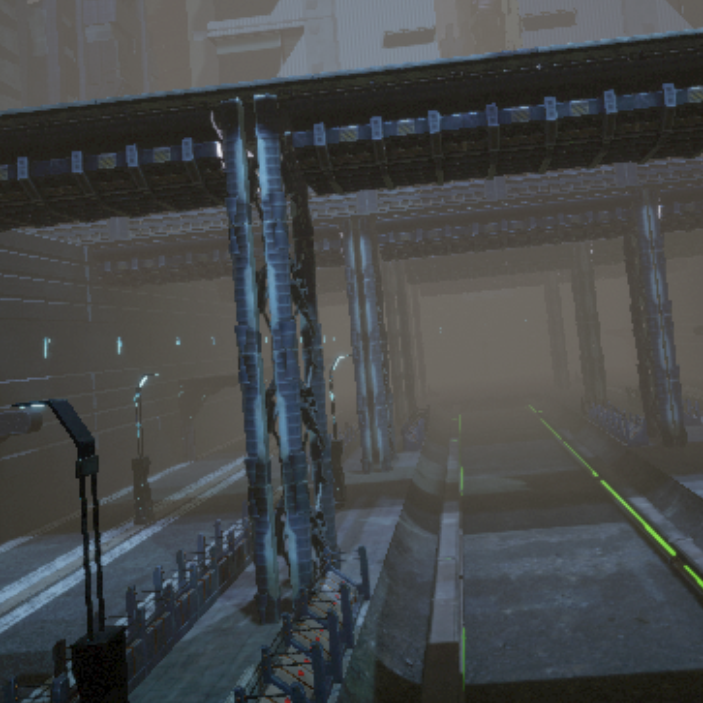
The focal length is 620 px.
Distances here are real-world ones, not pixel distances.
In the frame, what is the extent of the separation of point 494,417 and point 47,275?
35368 millimetres

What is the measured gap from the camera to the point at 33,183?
15.6 metres

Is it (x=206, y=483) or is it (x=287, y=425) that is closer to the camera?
(x=287, y=425)

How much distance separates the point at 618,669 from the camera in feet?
41.9

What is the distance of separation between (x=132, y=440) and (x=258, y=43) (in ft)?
131

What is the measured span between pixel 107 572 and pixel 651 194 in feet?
85.3

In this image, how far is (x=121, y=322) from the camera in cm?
3369

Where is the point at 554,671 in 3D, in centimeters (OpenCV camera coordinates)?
(429, 656, 1310)

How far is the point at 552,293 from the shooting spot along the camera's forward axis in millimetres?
56334

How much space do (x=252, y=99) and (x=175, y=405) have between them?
26994 millimetres

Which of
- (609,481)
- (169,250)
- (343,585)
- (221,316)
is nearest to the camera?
(343,585)

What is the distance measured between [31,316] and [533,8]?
156 feet

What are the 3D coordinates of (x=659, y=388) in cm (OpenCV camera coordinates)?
(1408, 162, 2695)

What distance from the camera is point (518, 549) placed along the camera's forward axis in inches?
802

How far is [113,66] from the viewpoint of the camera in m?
52.9

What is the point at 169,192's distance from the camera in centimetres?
1569

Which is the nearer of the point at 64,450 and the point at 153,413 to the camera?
the point at 64,450

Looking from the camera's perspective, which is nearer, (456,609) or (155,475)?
(456,609)

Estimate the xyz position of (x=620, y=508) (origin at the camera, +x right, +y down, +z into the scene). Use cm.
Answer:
(1005, 573, 2251)

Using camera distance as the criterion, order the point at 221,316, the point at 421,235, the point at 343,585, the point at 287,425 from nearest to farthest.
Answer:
1. the point at 343,585
2. the point at 287,425
3. the point at 421,235
4. the point at 221,316

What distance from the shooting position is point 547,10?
5094 centimetres

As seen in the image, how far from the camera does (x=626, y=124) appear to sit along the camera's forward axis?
1321cm

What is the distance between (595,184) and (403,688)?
2226 cm
